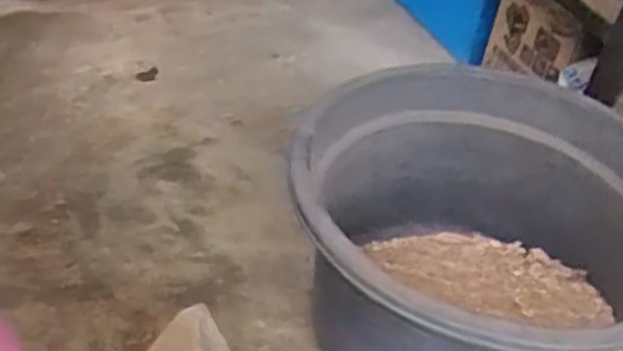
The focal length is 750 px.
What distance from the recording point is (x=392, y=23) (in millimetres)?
1732

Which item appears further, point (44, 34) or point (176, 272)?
point (44, 34)

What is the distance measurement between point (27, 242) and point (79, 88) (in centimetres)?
41.4

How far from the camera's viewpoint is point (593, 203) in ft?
3.53

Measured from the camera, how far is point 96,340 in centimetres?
98.1

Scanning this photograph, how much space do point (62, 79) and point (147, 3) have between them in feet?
1.15

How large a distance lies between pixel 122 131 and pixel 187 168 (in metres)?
0.15

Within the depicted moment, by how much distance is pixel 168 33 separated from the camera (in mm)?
1595

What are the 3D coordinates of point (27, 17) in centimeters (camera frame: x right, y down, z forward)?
(-59.4, -32.9, 156.7)

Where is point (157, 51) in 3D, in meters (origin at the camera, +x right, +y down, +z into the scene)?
(-0.314, -0.251, 1.533)

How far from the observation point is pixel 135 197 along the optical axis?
1198 mm

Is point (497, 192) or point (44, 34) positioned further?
point (44, 34)

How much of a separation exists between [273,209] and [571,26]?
23.25 inches

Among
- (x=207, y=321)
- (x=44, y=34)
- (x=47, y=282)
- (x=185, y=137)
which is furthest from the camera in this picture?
(x=44, y=34)

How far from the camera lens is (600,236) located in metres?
1.10

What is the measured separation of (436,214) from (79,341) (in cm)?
55.3

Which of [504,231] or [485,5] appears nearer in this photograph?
[504,231]

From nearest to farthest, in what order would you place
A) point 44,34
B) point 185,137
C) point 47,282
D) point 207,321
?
point 207,321, point 47,282, point 185,137, point 44,34

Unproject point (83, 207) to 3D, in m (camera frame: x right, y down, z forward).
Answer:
(-0.362, 0.050, 1.178)

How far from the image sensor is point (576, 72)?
1.22 m

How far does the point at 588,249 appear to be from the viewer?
1.11 meters

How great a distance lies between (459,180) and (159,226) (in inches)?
18.06

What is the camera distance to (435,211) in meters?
1.15
